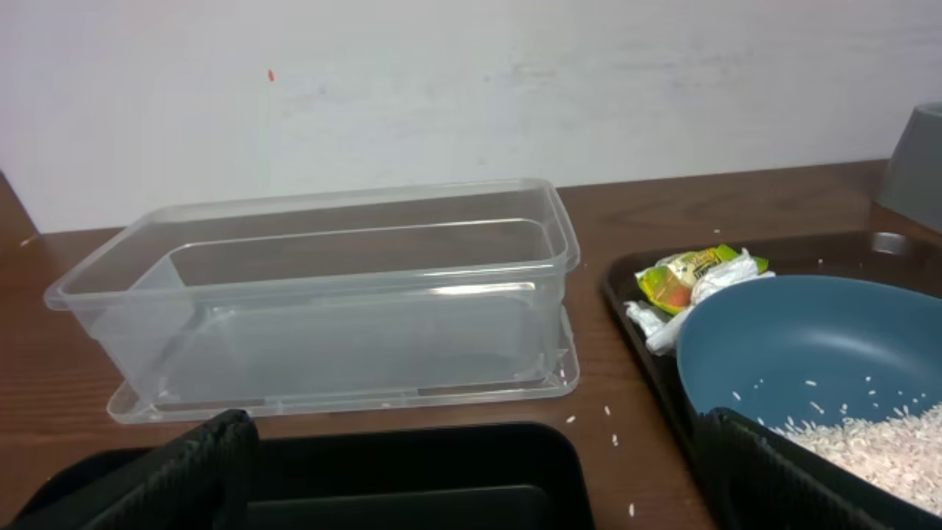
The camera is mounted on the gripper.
Operator check: the rice at (888, 451) left or right of TCP?
Right.

Report the distance the rice at (888, 451) lies ahead of the fingertips along the gripper's heading.
Approximately 11.5 cm.

